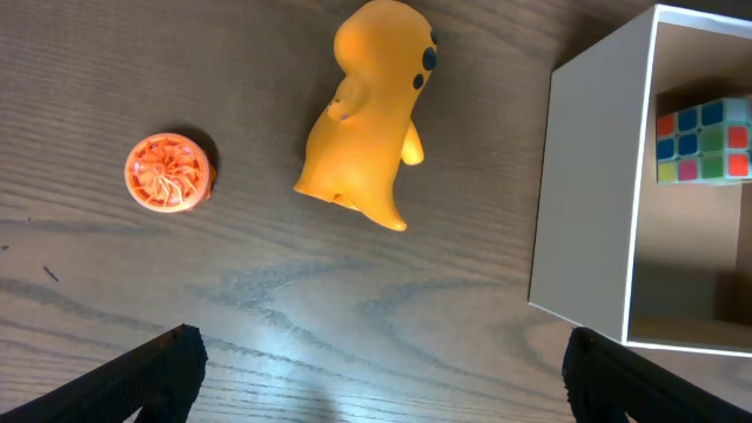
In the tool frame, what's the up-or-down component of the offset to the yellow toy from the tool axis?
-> 15 mm up
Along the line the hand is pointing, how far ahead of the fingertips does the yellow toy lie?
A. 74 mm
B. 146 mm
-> B
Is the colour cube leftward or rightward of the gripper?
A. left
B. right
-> B
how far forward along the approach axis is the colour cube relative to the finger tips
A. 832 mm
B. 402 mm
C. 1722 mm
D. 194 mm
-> D
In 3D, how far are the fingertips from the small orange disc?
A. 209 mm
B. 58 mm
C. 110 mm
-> A
